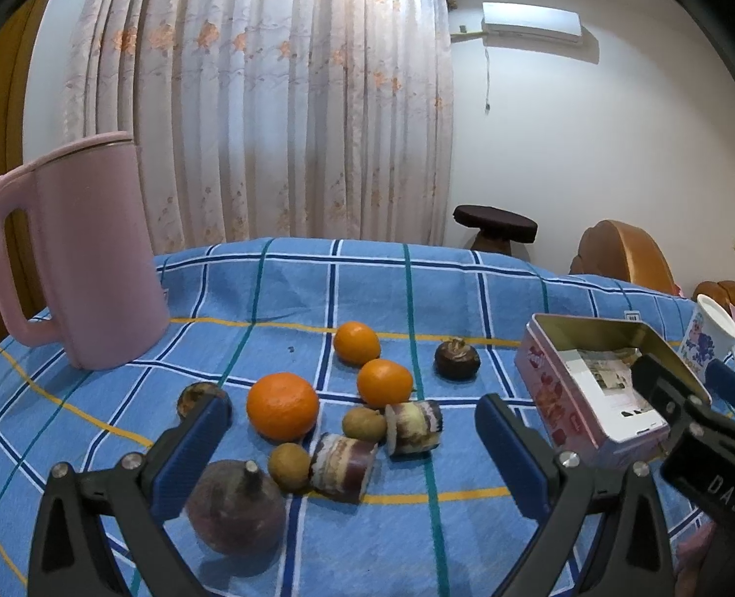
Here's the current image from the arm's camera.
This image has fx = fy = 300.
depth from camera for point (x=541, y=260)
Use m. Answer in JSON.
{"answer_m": 2.194}
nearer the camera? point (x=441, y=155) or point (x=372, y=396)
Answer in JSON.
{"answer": "point (x=372, y=396)"}
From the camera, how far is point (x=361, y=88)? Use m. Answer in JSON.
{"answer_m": 1.165}
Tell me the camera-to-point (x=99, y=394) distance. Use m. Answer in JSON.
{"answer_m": 0.169}
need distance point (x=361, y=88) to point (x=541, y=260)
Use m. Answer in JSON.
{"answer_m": 1.916}
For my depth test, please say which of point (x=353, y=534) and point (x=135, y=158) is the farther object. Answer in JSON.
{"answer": "point (x=135, y=158)"}
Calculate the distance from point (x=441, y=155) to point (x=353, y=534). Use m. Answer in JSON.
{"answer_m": 2.377}
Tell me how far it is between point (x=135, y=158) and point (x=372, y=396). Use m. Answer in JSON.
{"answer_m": 0.302}
